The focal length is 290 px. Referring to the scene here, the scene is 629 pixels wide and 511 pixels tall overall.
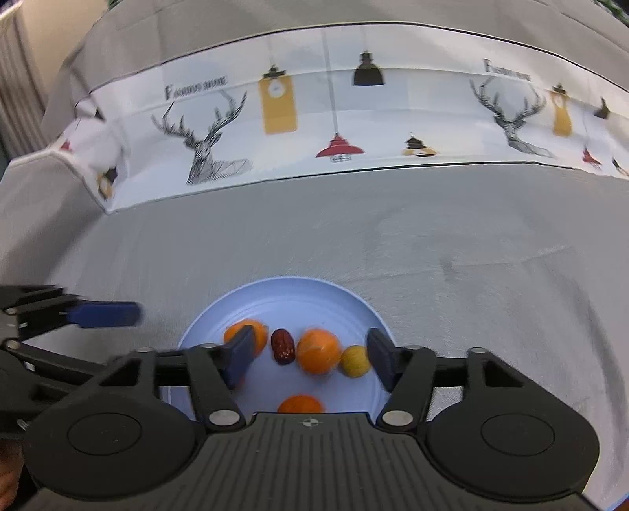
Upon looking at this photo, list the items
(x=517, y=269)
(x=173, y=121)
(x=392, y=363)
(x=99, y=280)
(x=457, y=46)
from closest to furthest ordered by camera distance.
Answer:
(x=392, y=363)
(x=517, y=269)
(x=99, y=280)
(x=457, y=46)
(x=173, y=121)

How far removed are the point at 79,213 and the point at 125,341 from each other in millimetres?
282

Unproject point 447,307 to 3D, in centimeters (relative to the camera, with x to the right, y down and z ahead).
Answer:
(13.1, 4.3, 26.1)

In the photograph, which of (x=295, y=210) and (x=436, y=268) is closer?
(x=436, y=268)

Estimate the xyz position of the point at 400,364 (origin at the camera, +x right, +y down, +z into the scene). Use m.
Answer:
(0.029, 0.034, 0.090)

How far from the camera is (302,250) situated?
336 mm

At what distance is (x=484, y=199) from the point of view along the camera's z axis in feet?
1.169

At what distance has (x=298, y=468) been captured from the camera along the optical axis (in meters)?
0.042

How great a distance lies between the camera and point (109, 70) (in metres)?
0.390

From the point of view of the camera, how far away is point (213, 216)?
401mm

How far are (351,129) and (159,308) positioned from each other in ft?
1.371

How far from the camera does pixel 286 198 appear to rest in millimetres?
406

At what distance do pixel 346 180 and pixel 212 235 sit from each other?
20.6 centimetres

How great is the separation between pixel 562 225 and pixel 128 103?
78.0cm

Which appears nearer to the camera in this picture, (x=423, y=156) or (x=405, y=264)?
(x=405, y=264)

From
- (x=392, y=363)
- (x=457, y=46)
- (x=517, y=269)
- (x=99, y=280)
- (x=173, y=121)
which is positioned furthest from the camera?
(x=173, y=121)

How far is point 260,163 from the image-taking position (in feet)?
1.571

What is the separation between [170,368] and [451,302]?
257mm

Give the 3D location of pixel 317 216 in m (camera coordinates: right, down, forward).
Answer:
(0.007, -0.060, 0.372)

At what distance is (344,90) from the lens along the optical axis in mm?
451

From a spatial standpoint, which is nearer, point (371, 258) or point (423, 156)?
point (371, 258)

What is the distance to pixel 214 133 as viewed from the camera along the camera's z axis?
49.4 centimetres

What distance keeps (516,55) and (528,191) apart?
0.990ft
